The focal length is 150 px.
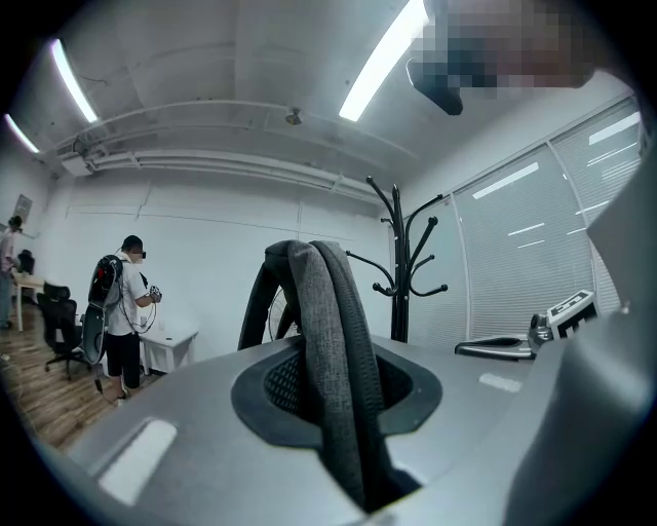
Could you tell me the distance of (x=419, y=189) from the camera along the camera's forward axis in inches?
66.50

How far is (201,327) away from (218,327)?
207 mm

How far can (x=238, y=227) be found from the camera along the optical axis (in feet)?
5.818

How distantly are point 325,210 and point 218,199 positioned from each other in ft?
4.978

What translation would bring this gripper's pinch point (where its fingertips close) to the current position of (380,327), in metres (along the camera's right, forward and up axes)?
(0.711, 1.897, -0.888)

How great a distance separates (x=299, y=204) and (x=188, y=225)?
4.966 ft

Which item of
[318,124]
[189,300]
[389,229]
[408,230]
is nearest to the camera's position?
[408,230]

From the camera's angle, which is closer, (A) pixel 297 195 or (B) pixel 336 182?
(B) pixel 336 182

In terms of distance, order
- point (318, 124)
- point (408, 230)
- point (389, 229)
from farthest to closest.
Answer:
point (389, 229), point (318, 124), point (408, 230)

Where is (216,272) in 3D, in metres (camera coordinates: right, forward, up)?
(-1.337, 1.588, -0.148)

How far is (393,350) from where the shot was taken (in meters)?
0.075

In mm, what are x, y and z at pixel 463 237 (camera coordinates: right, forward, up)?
(1268, 1179, 212)

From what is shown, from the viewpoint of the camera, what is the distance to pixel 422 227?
1649mm

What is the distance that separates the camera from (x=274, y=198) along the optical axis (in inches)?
78.27

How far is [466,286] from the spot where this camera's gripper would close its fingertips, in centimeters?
160.0

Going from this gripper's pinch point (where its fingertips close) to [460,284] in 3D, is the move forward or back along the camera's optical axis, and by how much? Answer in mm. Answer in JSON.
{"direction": "forward", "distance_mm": 1062}

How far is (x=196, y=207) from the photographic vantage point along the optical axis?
5.237 feet

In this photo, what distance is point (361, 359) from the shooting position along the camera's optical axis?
0.224ft

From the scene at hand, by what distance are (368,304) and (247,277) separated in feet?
5.278

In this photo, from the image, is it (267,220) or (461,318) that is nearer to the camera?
(461,318)

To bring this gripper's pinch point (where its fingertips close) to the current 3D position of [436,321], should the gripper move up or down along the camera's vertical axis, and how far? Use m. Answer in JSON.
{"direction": "down", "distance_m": 0.572}

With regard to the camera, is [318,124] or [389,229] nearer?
[318,124]

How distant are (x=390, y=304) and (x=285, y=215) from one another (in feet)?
6.364

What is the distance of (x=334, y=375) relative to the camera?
2.58 inches

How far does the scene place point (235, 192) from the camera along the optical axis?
1.811 m

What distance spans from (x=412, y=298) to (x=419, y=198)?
122.9 cm

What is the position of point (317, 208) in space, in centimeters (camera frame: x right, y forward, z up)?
(-16.6, 219.1, 76.7)
